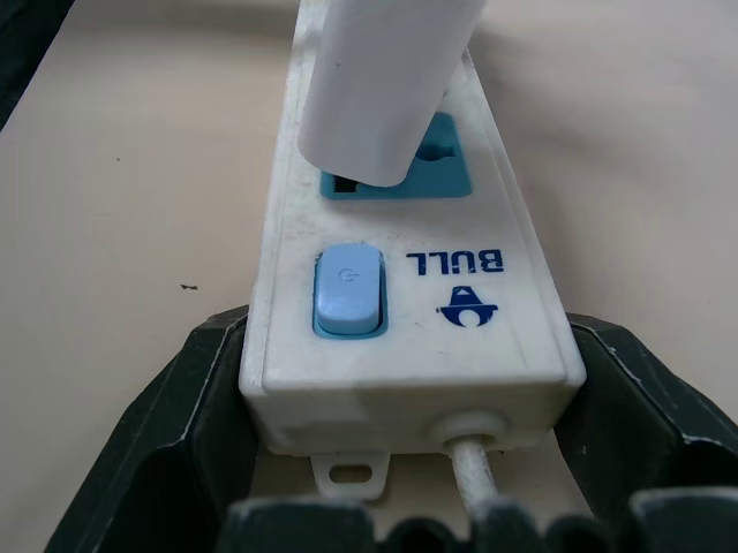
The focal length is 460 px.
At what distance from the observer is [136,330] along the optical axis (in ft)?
0.320

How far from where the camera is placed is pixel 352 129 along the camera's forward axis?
0.080m

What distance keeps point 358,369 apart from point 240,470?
25 mm

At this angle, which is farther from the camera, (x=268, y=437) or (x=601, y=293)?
(x=601, y=293)

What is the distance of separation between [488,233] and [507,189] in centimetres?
1.4

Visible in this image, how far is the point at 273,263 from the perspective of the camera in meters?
0.082

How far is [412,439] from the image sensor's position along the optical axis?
0.080 metres

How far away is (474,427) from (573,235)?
70 mm

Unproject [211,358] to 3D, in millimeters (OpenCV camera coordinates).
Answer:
(-23, 13, 70)

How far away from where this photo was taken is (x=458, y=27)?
66 mm

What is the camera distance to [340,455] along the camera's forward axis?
0.086 metres

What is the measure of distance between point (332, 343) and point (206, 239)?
0.058 m

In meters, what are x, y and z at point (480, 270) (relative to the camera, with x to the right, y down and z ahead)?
(0.021, -0.001, 0.081)

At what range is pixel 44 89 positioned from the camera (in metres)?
0.145

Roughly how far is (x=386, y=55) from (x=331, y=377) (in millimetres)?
50

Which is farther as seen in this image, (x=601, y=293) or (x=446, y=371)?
(x=601, y=293)

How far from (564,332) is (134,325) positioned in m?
0.086

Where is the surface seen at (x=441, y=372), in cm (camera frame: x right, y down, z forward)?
(1.2, 1.5, 6.9)

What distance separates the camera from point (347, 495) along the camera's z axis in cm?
8.6

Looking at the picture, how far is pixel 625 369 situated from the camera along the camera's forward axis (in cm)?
6.7
